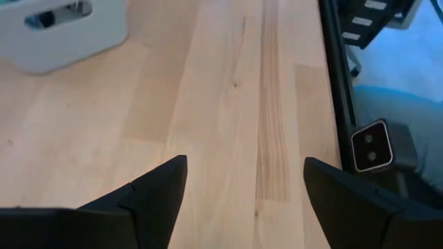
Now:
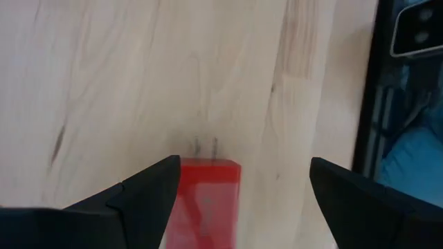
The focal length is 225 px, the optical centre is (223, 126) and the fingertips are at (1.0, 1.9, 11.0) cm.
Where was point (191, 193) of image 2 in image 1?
out of view
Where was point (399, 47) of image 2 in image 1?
[360, 164]
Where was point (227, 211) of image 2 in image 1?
out of view
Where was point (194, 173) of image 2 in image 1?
out of view
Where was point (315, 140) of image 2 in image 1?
out of view
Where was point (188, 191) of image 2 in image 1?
out of view
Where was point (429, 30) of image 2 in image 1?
[374, 151]
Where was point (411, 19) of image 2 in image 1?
[360, 142]
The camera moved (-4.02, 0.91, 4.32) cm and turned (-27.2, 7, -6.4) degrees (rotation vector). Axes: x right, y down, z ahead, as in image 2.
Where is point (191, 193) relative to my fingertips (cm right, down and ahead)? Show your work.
In image 1: out of view, so can't triangulate
Estimated depth ≈ 13.5 cm
Right of the camera = (x − centre x) × depth ÷ focal length = (191 − 223) × 13.5 ÷ 225 = -1.9 cm
Down from the camera = (y − centre y) × depth ÷ focal length = (193 − 126) × 13.5 ÷ 225 = 4.0 cm
From the fingertips = (right, down, depth) − fingertips = (-1.9, 4.0, 13.5) − (1.0, 1.9, 11.0) = (-2.9, 2.1, 2.5) cm
Between the fingers? no
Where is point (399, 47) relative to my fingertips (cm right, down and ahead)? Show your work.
In image 1: (360, 164)
Lens distortion: small
Corrected for the turn = (360, 164) rotated by (27.2, -7, 6.4) degrees = (328, 69)
Disparity in x = 328 − 399 = -71 px
Pixels from centre = 328 − 223 = 105 px
Depth = (focal length × move right − pixels from centre × move ahead) ÷ disparity = (225 × (-4.02) − 105 × 4.32) ÷ (-71) = (-904.5 − 453.6) ÷ (-71) = -1358.1 ÷ (-71) = 19.1 cm
Right of the camera ≈ 15.2 cm
Down from the camera ≈ -6.9 cm
From the fingertips = (right, down, depth) − fingertips = (15.2, -6.9, 19.1) − (1.0, 1.9, 11.0) = (14.2, -8.8, 8.1) cm
Between the fingers? no
